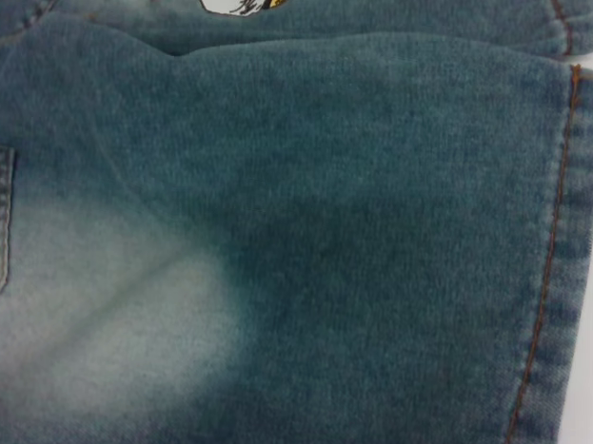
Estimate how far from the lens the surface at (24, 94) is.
The depth is 22.1 centimeters.

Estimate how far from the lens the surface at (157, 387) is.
The depth is 19.1 centimeters.

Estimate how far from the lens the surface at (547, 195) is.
The depth is 19.2 centimeters.

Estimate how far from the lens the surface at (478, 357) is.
The depth is 18.5 centimeters.

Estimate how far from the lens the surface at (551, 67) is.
The depth is 19.9 centimeters.

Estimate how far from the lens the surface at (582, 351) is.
The depth is 18.7 centimeters.

